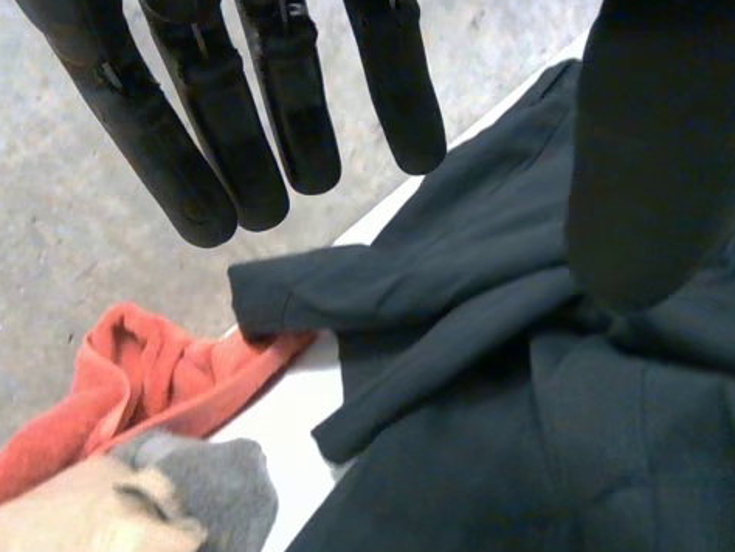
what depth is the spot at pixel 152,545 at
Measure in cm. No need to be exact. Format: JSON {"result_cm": 25}
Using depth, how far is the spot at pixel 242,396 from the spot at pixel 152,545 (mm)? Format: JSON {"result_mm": 217}
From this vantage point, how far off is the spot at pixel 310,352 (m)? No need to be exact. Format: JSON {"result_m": 0.48}
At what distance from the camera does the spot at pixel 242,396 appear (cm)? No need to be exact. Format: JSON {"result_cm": 46}
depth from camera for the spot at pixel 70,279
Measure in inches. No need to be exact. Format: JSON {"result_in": 25}
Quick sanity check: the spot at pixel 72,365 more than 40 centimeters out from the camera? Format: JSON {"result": true}
